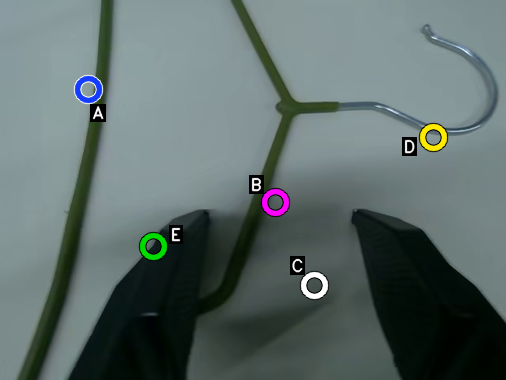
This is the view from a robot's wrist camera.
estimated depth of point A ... 11.9 cm
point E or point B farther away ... point B
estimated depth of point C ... 10.0 cm
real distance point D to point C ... 7.6 cm
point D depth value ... 12.2 cm
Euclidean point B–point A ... 8.4 cm
